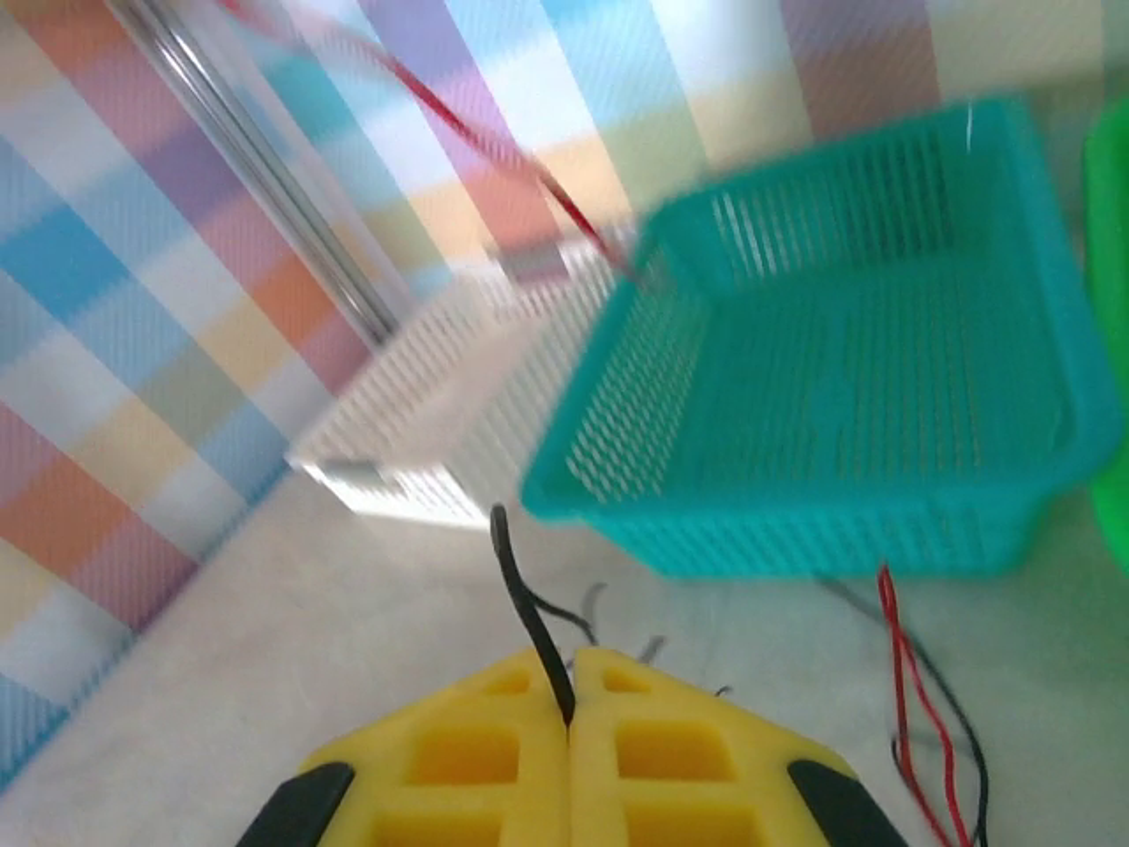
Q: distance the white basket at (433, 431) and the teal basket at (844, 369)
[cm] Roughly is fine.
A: They're about 38 centimetres apart.
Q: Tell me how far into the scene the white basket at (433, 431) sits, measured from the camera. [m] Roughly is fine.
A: It's roughly 0.68 metres from the lens.
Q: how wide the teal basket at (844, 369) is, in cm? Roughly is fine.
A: Around 27 centimetres across.
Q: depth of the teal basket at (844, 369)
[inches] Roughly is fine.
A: 19 inches or so.
